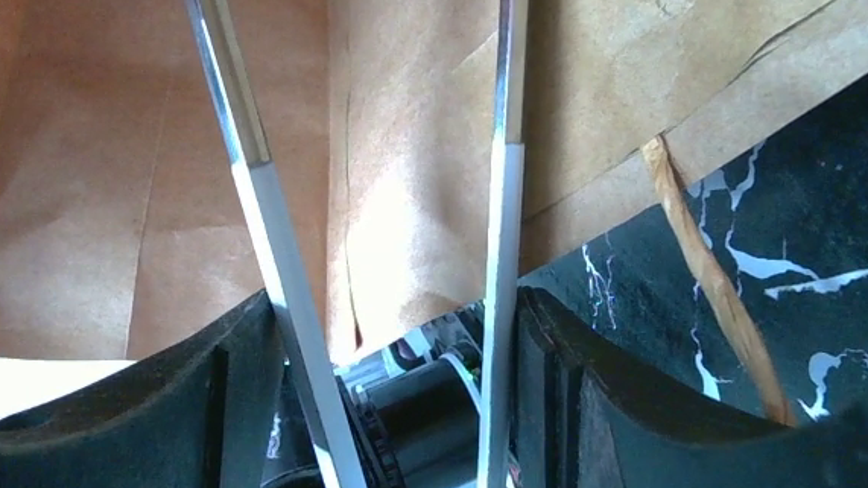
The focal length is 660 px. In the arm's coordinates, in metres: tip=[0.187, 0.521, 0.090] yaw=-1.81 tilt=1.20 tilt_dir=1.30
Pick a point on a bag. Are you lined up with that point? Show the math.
Bag: at (17, 79)
Going straight down, the gripper lands at: (653, 214)
Gap right in the picture ≈ -0.145 m
Gap up in the picture ≈ -0.017 m, ignoring height (the point only appears above the landing spot because of the viewpoint)
Picture right, in the arm's axes = (cos(yaw), sin(yaw)) = (cos(-1.81), sin(-1.81)) = (-0.237, -0.972)
Picture up, in the arm's axes = (-sin(yaw), cos(yaw)) = (0.972, -0.237)
Move = gap right × picture right + gap up × picture up = -0.145 × (-0.237, -0.972) + (-0.017) × (0.972, -0.237) = (0.018, 0.145) m
Goal = tip + move = (0.187, 0.521) + (0.018, 0.145) = (0.205, 0.666) m
Length of the move = √(0.018² + 0.145²) = 0.146 m
Lined up (within 0.02 m)? 0.146 ≥ 0.02, so no
